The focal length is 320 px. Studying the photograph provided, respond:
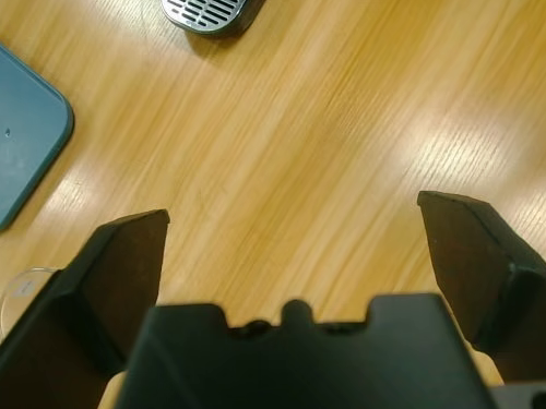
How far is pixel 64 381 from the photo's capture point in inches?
2.81

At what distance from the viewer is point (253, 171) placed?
29.7 cm

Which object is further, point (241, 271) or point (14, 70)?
point (14, 70)

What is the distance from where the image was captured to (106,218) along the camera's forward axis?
325 millimetres

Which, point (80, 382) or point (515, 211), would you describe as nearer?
point (80, 382)

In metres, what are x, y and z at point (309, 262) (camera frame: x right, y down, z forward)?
(0.031, 0.050, 0.272)

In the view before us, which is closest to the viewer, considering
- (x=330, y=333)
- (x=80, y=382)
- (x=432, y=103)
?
(x=330, y=333)

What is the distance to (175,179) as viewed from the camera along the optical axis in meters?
0.314

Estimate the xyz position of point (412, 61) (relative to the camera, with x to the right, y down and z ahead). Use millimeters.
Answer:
(118, -121, 278)

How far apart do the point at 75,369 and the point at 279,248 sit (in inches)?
8.35

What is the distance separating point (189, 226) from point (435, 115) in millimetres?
234

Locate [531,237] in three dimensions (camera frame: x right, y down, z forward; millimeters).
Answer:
(199, 25, 235)

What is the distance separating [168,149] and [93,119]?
91 millimetres

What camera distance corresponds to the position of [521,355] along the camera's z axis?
0.069 m

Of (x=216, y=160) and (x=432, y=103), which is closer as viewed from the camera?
(x=432, y=103)

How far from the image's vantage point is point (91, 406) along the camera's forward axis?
7.8 cm

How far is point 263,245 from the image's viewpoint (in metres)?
0.284

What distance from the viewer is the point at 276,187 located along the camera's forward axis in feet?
0.951

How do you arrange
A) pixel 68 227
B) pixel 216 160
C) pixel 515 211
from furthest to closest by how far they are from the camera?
pixel 68 227 > pixel 216 160 > pixel 515 211

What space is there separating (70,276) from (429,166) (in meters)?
0.259

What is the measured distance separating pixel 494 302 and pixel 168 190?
287 millimetres

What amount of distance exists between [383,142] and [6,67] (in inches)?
16.13

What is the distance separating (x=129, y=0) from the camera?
35.8cm
